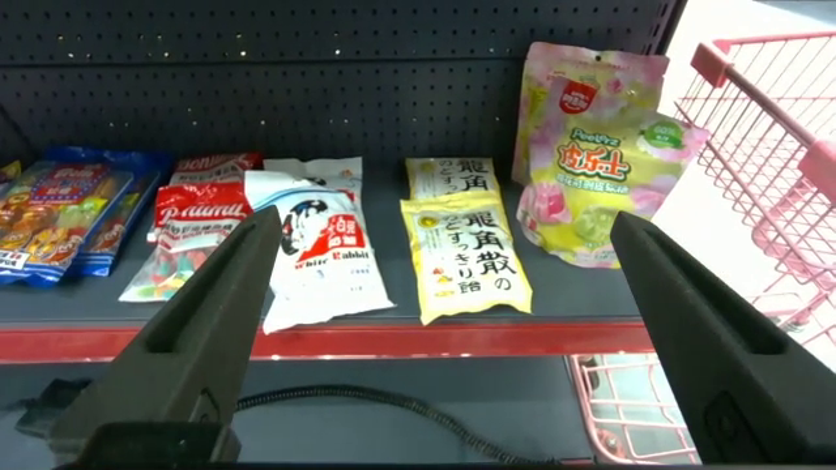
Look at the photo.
The physical width of the yellow candy bag at (468, 268) comes out to 4.5 inches.
A straight line from the yellow candy bag at (468, 268) to the cart at (759, 98) would be 12.4 inches long.
